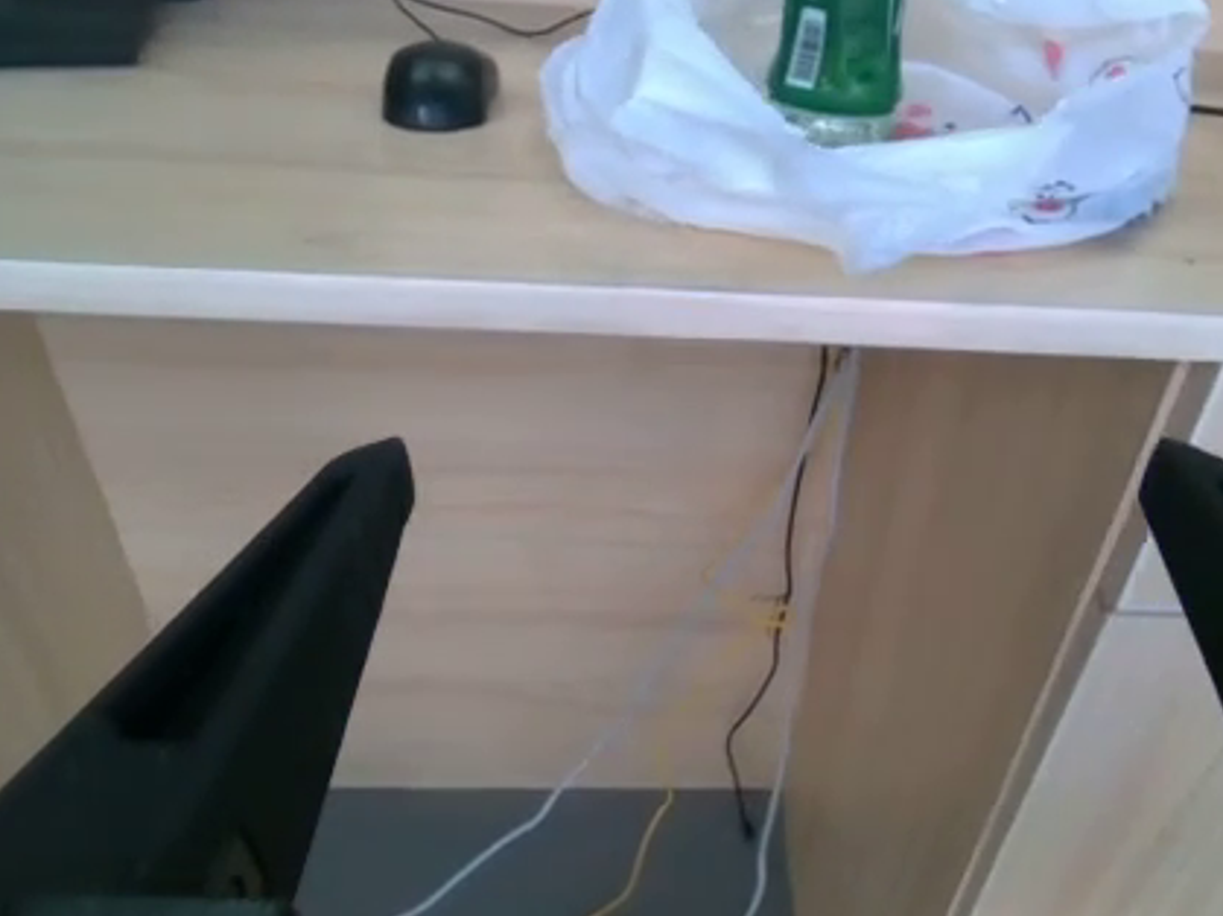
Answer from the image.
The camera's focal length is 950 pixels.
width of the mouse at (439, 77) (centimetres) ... 5.3
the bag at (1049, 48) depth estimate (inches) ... 19.3
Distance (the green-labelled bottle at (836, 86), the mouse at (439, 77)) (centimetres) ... 18.7
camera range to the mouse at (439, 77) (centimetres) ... 44.8
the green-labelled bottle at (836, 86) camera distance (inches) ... 17.3
